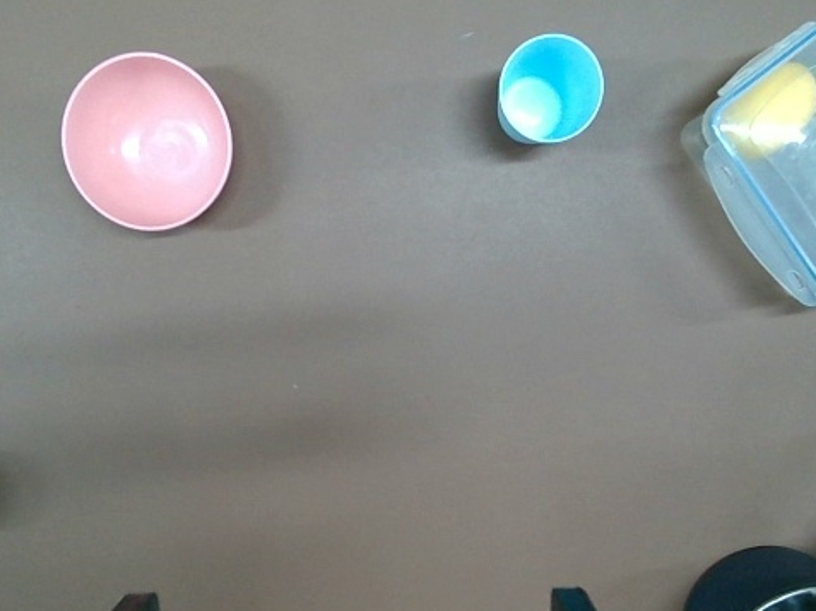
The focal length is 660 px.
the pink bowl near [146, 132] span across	13 centimeters
